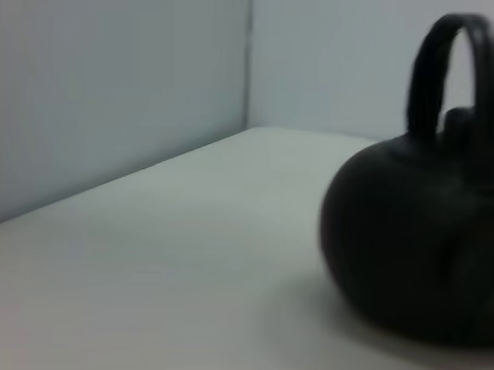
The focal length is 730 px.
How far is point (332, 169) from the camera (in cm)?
67.4
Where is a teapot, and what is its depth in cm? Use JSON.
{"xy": [445, 246], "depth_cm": 32.2}
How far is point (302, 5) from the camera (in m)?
0.800
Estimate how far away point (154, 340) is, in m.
0.366
